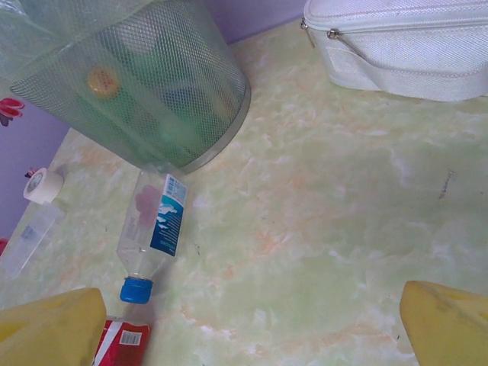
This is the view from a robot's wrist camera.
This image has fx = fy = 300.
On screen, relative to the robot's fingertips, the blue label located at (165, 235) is higher.
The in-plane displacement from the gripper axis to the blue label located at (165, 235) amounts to 9.2 cm left and 11.9 cm down.
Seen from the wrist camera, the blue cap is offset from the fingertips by 11.6 cm left.
